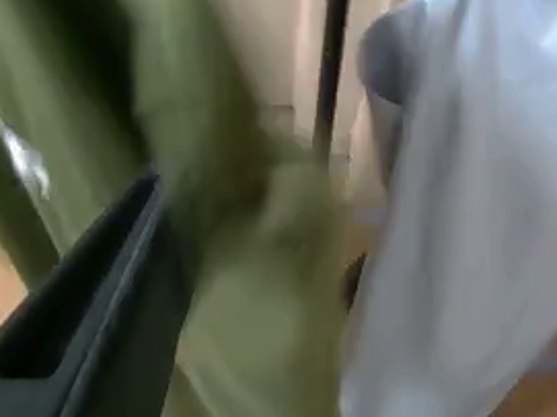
the depth at the point at (294, 52)? Answer in inches. Roughly is fine. Answer in JSON.
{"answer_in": 47}

What's the depth of the point at (453, 38) in this frame? Answer in inches. Roughly is fine. Answer in JSON.
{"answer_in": 12}

At what distance from the camera does the point at (375, 60) appear? Answer in inches. Roughly is fine. Answer in JSON.
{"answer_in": 14}

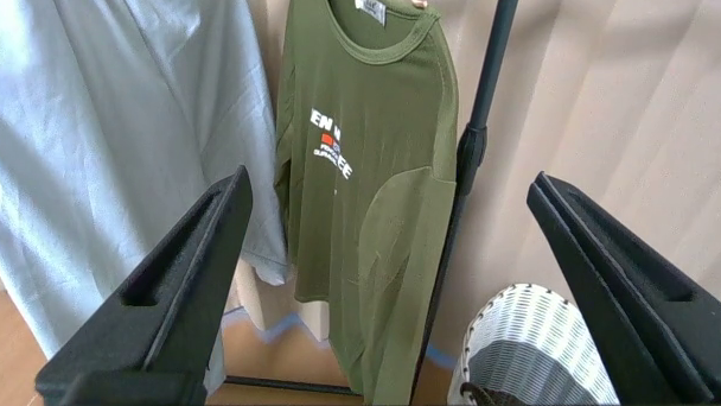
the depth at the point at (49, 76)? Answer in inches. Roughly is fine. Answer in JSON.
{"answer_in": 15}

What's the depth of the point at (266, 120) in this frame? Answer in inches. Roughly is fine. Answer in JSON.
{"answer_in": 25}

At what distance from the camera does the point at (158, 7) appear? Answer in inches. Roughly is fine. Answer in JSON.
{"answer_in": 18}

